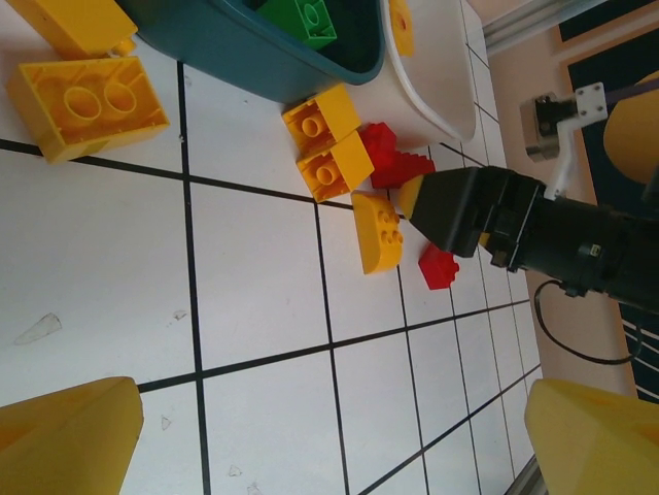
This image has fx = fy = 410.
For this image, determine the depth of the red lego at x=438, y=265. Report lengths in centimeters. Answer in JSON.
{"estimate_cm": 37.9}
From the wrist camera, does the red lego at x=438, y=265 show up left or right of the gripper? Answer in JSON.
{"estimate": "right"}
